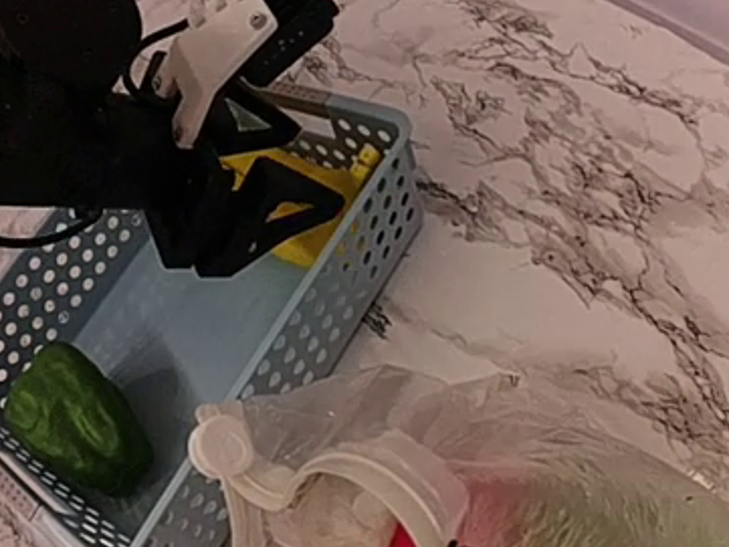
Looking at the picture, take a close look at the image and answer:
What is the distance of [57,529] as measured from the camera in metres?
0.303

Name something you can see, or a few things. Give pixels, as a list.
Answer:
- pale zipper (392, 479)

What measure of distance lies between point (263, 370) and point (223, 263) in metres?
0.056

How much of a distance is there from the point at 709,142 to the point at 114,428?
1.352 feet

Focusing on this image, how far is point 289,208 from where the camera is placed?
38.0 centimetres

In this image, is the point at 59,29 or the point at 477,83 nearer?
the point at 59,29

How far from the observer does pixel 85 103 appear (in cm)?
23.6

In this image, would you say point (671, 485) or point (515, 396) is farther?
point (515, 396)

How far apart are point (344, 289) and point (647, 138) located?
230mm

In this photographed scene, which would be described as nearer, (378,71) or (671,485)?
(671,485)

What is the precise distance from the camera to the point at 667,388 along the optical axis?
0.345 metres

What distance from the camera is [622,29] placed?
1.632 feet

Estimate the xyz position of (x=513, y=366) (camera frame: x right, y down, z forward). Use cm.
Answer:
(8.3, 5.2, 37.9)

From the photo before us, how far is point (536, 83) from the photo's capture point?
0.491 metres

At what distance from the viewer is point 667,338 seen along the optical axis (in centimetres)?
36.0

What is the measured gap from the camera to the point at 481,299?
0.407m

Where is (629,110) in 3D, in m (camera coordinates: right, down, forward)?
(0.184, -0.113, 0.452)

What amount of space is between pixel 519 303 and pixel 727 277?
12.5cm
